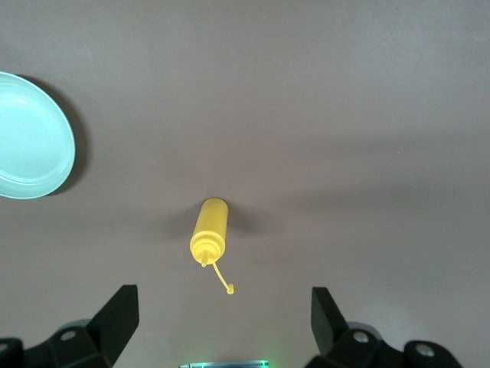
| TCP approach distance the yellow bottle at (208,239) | 225 millimeters |
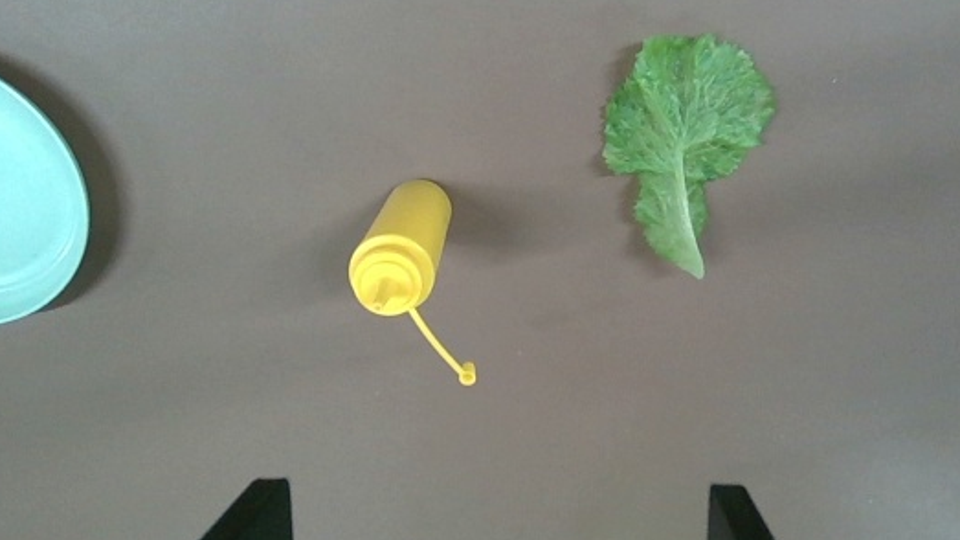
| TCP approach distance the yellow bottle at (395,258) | 227 millimeters |
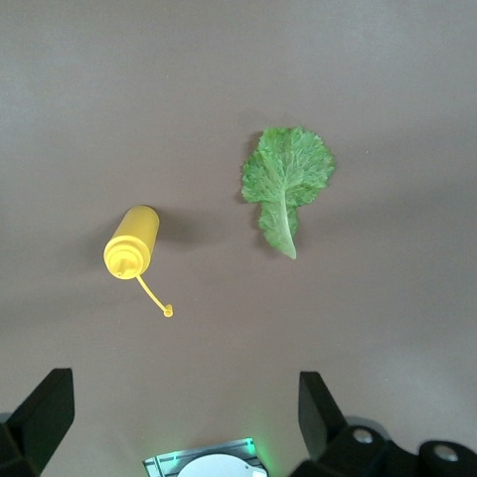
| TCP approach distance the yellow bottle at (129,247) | 227 millimeters |
